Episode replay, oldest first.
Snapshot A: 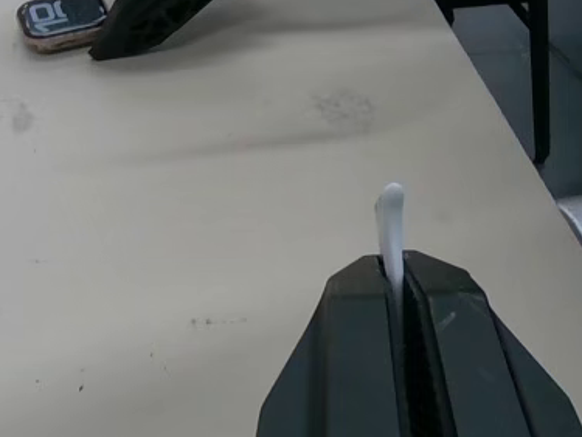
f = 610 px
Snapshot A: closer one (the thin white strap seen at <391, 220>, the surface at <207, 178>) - the thin white strap seen at <391, 220>
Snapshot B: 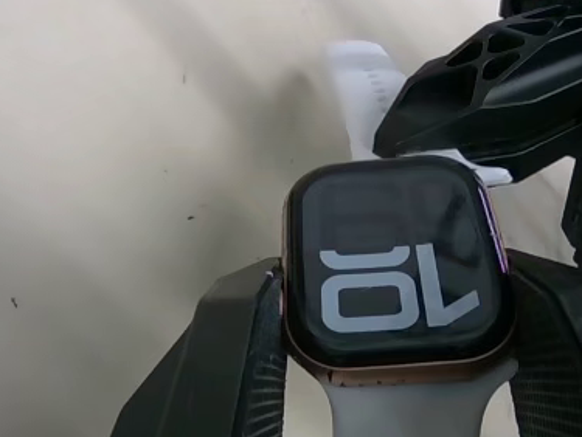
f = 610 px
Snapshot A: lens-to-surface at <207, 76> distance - 287mm
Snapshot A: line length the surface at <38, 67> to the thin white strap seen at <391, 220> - 251mm
